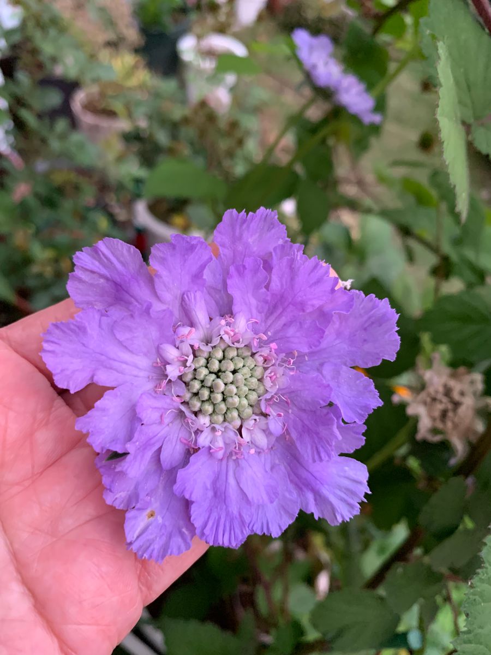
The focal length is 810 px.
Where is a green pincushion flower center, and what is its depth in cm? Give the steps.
Pixel: (225, 383)
Endpoints: (187, 399), (262, 367)
Span in pixels = sqrt((262 - 187)^2 + (399 - 367)^2) = 82 px
Real span: about 1.8 cm
Depth = focal length * real span / span in pixels = 810 * 1.8 / 82 = 17.8 cm
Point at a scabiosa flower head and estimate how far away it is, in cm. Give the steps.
Pixel: (220, 382)
Endpoints: (115, 240), (333, 523)
Span in pixels = sqrt((333 - 115)^2 + (523 - 240)^2) = 357 px
Real span: about 7.7 cm
Depth = focal length * real span / span in pixels = 810 * 7.7 / 357 = 17.5 cm
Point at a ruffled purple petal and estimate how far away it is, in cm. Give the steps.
Pixel: (95, 353)
Endpoints: (43, 343), (154, 367)
Span in pixels = sqrt((154 - 43)^2 + (367 - 343)^2) = 114 px
Real span: about 2.3 cm
Depth = focal length * real span / span in pixels = 810 * 2.3 / 114 = 16.3 cm
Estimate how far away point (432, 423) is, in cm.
22.0
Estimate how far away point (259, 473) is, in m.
0.176
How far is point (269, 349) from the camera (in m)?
0.181
